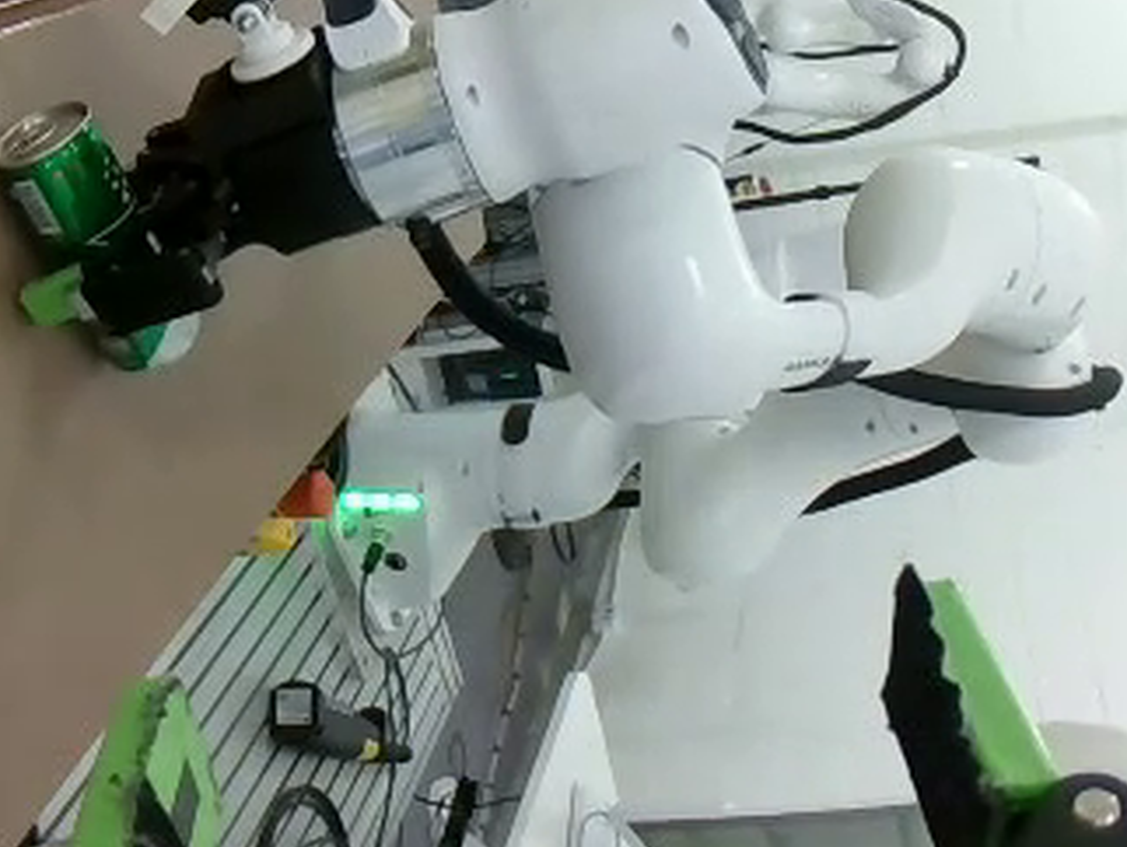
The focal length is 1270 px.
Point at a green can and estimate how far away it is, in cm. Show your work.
Pixel: (57, 166)
Edge pixels: (18, 203), (111, 147)
Span in pixels = √((111 - 18)² + (203 - 147)²) = 109 px
True span ≈ 5.1 cm
Distance = focal length × true span / span in pixels = 1270 × 5.1 / 109 = 59.4 cm
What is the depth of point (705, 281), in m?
0.530
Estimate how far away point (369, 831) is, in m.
1.165
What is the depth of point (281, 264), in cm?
83.6
